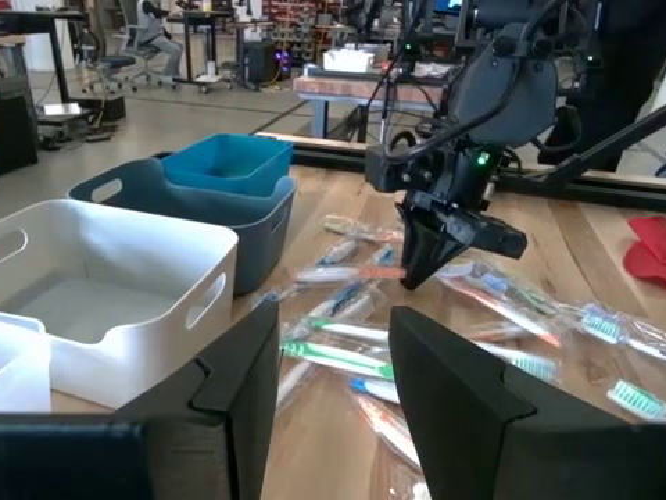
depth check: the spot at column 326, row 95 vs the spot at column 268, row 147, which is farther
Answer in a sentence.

Of the spot at column 326, row 95 and the spot at column 268, row 147, the one with the larger depth is the spot at column 326, row 95.

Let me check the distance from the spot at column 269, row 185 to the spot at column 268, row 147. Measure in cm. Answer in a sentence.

The spot at column 269, row 185 and the spot at column 268, row 147 sit about 10.8cm from each other.

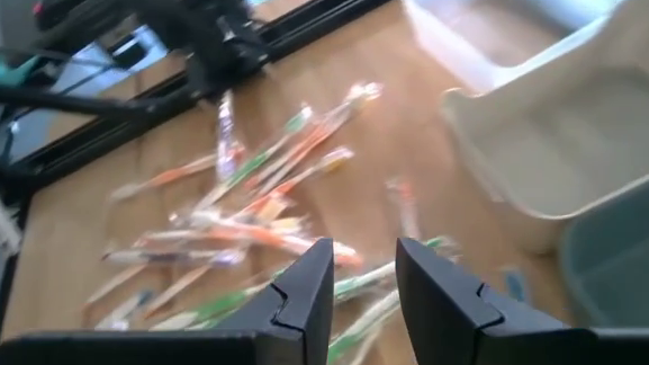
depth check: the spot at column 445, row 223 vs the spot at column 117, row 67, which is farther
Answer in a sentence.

Of the spot at column 445, row 223 and the spot at column 117, row 67, the one with the larger depth is the spot at column 117, row 67.

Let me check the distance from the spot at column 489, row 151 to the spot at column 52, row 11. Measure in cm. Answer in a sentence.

The spot at column 489, row 151 and the spot at column 52, row 11 sit about 89.5cm from each other.

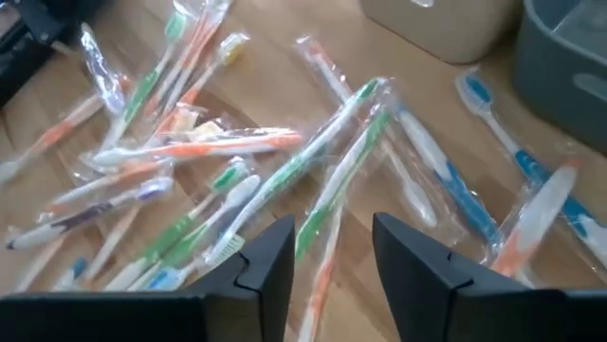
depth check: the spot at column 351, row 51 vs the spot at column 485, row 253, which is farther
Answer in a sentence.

Of the spot at column 351, row 51 and the spot at column 485, row 253, the one with the larger depth is the spot at column 351, row 51.

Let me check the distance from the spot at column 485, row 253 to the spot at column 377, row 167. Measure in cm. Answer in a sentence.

The spot at column 485, row 253 and the spot at column 377, row 167 sit about 8.5cm from each other.

